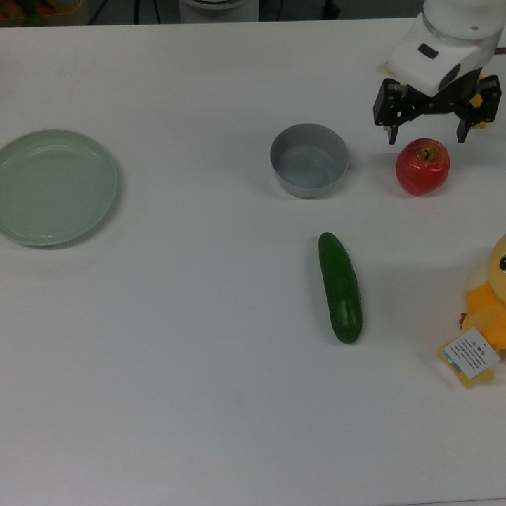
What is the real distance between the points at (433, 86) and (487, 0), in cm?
9.3
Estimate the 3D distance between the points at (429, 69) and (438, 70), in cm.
1.0
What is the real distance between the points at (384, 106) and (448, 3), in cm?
17.5
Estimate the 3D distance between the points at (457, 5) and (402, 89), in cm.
15.8
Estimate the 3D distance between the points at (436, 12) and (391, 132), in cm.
21.2
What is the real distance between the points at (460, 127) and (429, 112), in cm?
7.2
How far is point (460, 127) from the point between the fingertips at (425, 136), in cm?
4.7
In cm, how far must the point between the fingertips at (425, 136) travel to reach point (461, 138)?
4.7
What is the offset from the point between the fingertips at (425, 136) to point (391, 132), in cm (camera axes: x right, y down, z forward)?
-5.1, -0.2, -2.0
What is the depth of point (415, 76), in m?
0.66
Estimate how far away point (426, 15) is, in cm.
66.0
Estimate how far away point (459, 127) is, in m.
0.84
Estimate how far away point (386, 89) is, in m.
0.77
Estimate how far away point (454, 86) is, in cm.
71.4
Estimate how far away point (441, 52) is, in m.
0.65
